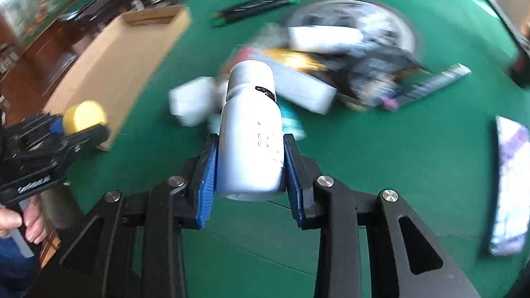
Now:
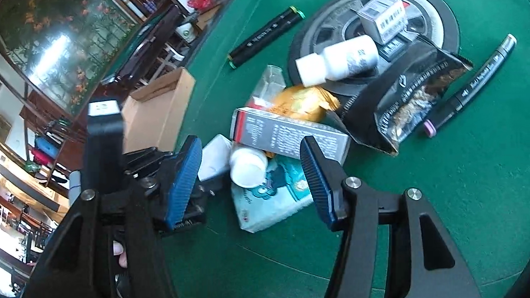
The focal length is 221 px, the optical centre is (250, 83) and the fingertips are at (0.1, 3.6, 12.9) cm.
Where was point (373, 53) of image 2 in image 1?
[355, 42]
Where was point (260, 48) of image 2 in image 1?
[244, 17]
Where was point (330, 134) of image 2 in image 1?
[318, 83]
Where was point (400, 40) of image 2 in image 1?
[375, 42]
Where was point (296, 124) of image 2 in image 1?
[287, 71]
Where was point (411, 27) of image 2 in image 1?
[386, 36]
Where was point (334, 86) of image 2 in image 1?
[314, 58]
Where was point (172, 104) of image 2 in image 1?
[163, 35]
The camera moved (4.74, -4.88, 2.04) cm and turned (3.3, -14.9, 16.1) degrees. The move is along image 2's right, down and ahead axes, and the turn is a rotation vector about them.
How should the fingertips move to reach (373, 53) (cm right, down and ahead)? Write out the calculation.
In image 1: (355, 42)
Lens distortion: too large to triangulate
Depth by eye ≈ 18.5 cm
Right of the camera ≈ 11.7 cm
Down from the camera ≈ -2.8 cm
Offset = (right, down, depth) - fingertips = (11.7, -2.8, 18.5) - (0.1, 3.6, 12.9) = (11.6, -6.4, 5.6) cm
Between the fingers? no
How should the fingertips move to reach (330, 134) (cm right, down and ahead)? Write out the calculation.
In image 1: (318, 83)
Lens distortion: small
With the camera's turn undone = (318, 83) rotated by (-3.3, 14.9, -16.1) degrees = (386, 66)
Disparity in y = 66 - 134 = -68 px
Pixels from centre = 66 - 83 = -17 px
Depth = (focal length × move down - pixels from centre × move ahead) / disparity = (221 × (-4.88) - (-17) × 2.04) / (-68) = (-1078.48 - (-34.68)) / (-68) = -1043.8 / (-68) = 15.3 cm
Right of the camera ≈ 5.9 cm
Down from the camera ≈ 3.8 cm
Offset = (right, down, depth) - fingertips = (5.9, 3.8, 15.3) - (0.1, 3.6, 12.9) = (5.8, 0.2, 2.4) cm
Between the fingers? no
